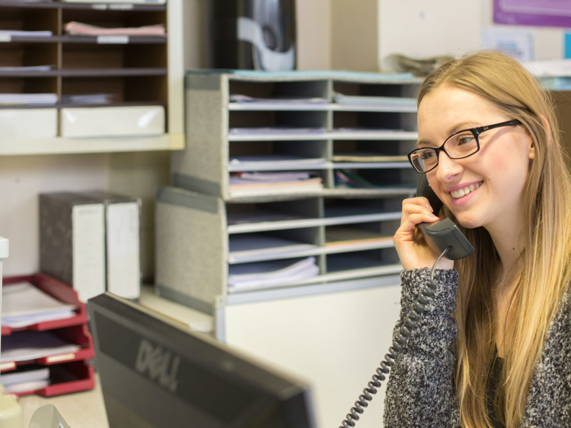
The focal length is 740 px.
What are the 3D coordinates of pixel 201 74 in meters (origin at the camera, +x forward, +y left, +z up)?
(1.55, 0.17, 0.29)

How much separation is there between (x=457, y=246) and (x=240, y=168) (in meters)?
0.56

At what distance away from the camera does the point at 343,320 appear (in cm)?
163

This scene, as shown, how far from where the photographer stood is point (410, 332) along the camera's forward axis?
1.06 metres

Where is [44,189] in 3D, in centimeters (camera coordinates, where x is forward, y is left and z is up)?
(173, 55, 6)

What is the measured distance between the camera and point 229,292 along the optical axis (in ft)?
5.01

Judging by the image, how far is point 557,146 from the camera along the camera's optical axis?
100 cm

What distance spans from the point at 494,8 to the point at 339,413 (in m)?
1.22

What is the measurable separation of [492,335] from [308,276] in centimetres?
56

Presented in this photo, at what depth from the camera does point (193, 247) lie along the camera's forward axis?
162 cm

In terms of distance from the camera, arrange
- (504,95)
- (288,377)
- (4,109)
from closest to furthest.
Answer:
1. (288,377)
2. (504,95)
3. (4,109)

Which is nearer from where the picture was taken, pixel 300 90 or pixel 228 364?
pixel 228 364

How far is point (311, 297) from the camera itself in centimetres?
159

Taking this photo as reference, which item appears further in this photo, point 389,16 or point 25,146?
point 389,16

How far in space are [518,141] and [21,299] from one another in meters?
1.04

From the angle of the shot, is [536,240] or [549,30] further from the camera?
[549,30]

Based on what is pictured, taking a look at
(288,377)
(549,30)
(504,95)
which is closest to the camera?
(288,377)

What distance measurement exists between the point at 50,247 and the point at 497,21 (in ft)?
4.42

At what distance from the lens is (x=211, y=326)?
1.53 m

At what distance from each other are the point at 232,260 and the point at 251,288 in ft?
0.26

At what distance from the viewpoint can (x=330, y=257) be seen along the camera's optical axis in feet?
5.99

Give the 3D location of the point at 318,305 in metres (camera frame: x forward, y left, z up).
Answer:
(1.60, -0.07, -0.20)

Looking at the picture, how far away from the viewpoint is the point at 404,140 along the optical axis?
67.9 inches
